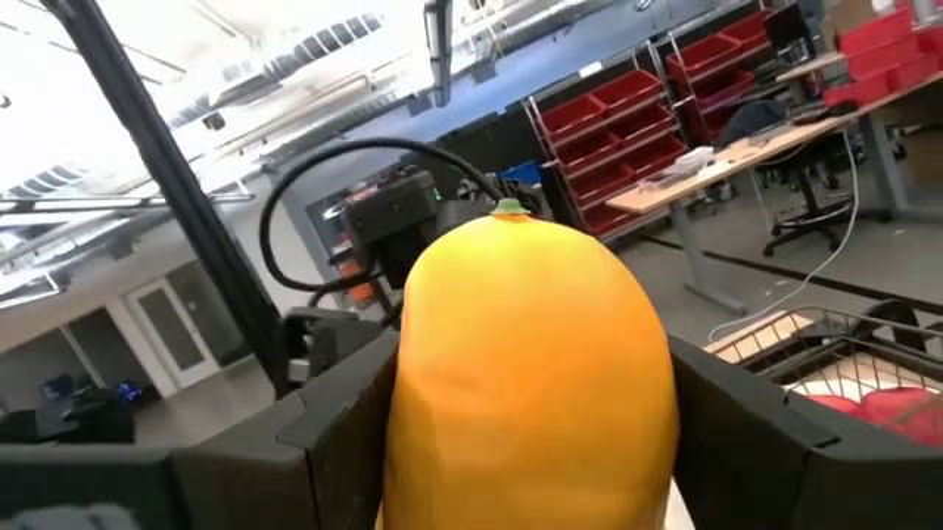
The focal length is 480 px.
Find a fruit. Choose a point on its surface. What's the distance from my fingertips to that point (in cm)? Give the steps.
Where the fingertips would meet: pixel (519, 349), depth ≈ 10.9 cm
Fruit: pixel (519, 367), depth ≈ 7.8 cm
Forward = object depth − fingertip depth = 7.8 − 10.9 = -3.1 cm
Right of the fingertips ≈ -0.3 cm
Down from the fingertips ≈ -0.2 cm
Straight-line distance = √(forward² + right² + down²) = √((-3.1)² + (-0.3)² + (-0.2)²) = 3.1 cm
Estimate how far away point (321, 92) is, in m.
4.409
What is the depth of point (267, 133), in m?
4.626
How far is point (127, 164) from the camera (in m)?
3.812
